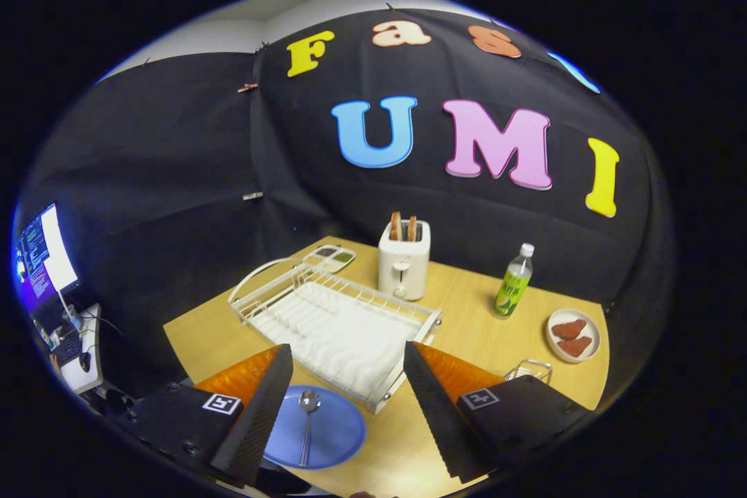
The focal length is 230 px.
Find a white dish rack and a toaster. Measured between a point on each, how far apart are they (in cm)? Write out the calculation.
White dish rack: at (344, 324), depth ≈ 48.1 cm
Toaster: at (402, 254), depth ≈ 48.1 cm
Difference across the image ≈ 21.5 cm
Depth difference = 48.1 - 48.1 = 0.0 cm
Total distance = √(difference across the image² + depth difference²) = √(21.5² + 0.0²) = 21.5 cm
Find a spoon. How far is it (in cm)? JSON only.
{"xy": [310, 402], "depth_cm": 29.1}
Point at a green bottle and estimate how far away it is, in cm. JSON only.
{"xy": [519, 270], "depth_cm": 37.6}
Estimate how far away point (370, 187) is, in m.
0.774
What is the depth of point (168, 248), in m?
0.703
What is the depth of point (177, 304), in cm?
76.5
